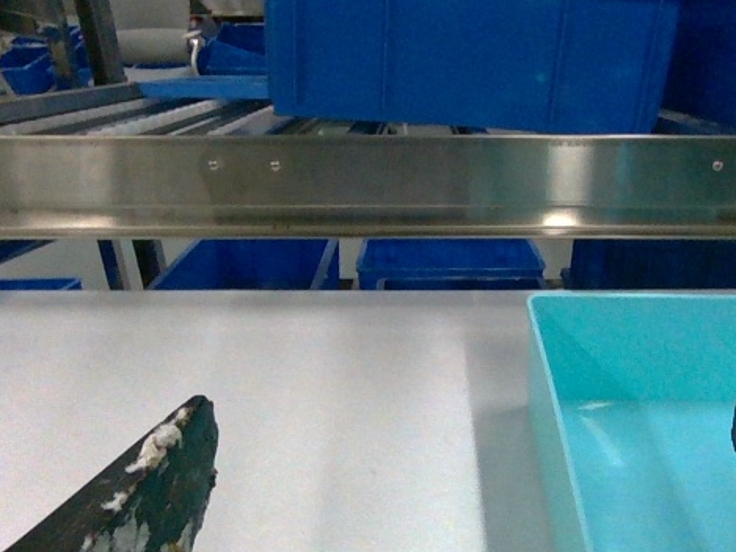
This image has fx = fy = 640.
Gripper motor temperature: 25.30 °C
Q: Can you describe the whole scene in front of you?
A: A smooth, pale surface fills the lower part of the view, with an open turquoise container on the right and a scuffed dark gripper finger at the lower left. A shiny metal rail runs across the view above the surface. Several blue crates are visible behind and above the rail.
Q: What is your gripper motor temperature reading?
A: 25.30 °C
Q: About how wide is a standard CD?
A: A standard CD is about 12 centimetres across.
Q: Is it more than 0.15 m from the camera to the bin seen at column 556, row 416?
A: yes
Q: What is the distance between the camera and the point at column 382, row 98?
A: Relative to the camera, the point at column 382, row 98 sits at a depth of 0.704 m.
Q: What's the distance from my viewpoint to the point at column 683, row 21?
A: Measured from the camera, the point at column 683, row 21 is 0.767 m away.
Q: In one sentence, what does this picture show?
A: It shows a turquoise container on a pale work surface in front of a metal rail, with blue crates behind and a worn dark gripper finger at the lower left.
